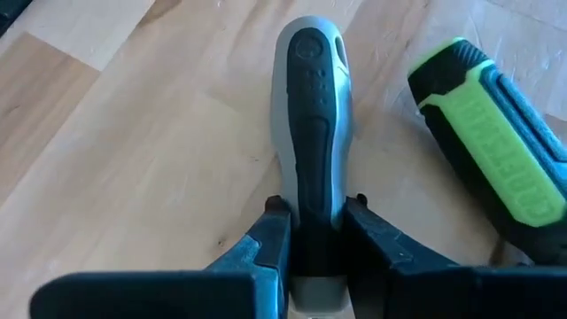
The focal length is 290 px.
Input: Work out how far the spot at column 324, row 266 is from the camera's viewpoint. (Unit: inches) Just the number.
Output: 3
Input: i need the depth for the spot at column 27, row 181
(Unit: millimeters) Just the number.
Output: 116
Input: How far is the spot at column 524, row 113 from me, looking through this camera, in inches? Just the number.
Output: 3
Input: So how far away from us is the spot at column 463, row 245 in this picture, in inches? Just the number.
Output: 4
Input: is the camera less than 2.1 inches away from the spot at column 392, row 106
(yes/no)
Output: No.
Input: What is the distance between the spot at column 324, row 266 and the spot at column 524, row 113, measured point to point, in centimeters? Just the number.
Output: 8
